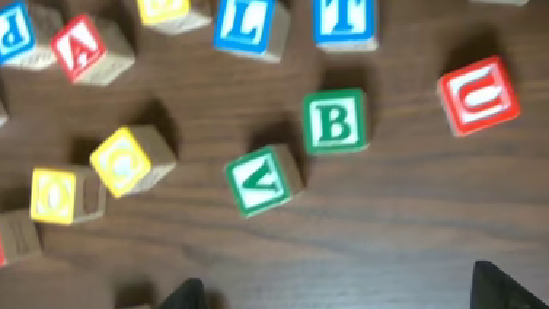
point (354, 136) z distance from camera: 0.233 m
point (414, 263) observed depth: 0.257 m
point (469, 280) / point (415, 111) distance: 0.096 m
